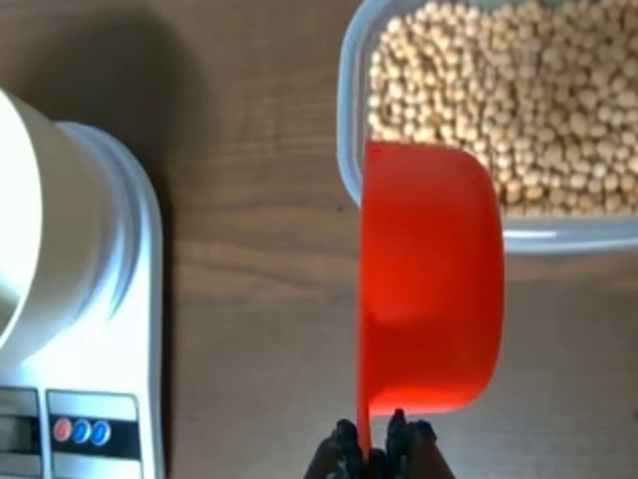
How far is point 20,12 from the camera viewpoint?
1.518ft

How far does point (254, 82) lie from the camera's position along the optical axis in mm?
382

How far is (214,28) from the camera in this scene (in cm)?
39.7

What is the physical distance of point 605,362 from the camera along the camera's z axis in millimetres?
293

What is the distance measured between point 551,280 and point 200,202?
0.204 meters

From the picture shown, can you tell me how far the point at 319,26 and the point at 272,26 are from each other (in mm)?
31

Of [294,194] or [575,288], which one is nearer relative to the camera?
[575,288]

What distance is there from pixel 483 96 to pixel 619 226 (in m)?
0.079

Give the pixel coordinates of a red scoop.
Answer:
(429,272)

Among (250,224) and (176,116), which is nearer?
(250,224)

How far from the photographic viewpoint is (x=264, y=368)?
36.2 centimetres

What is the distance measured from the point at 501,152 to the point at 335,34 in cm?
14.2

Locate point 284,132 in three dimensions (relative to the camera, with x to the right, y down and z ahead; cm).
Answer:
(-1.9, -6.0, 37.1)

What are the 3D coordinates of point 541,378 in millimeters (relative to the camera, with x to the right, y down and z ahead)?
(107, 67, 304)

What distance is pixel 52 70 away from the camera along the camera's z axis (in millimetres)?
445

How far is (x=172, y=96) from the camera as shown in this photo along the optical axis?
0.404 metres

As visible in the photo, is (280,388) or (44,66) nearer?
(280,388)

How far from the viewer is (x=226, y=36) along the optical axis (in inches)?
15.48
